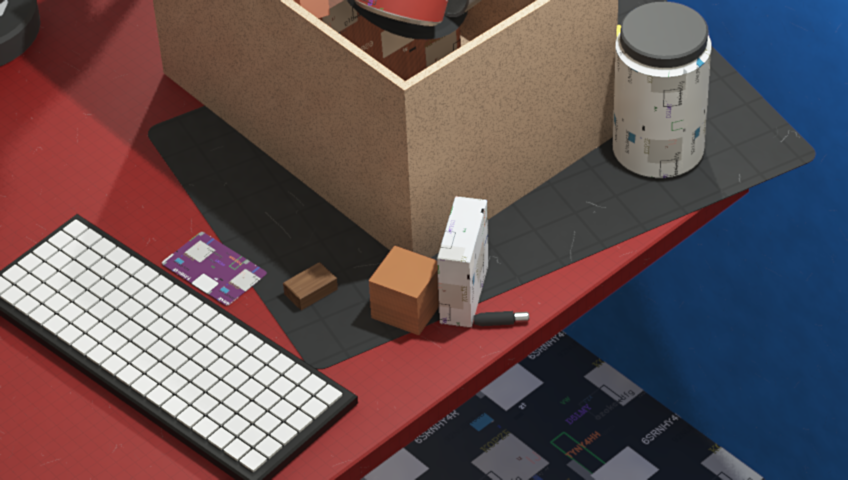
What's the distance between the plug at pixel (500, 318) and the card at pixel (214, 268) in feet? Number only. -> 0.9
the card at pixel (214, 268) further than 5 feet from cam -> yes
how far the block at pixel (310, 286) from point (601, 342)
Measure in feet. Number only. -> 3.7
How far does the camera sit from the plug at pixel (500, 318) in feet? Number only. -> 7.0
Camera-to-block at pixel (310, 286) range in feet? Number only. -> 7.1
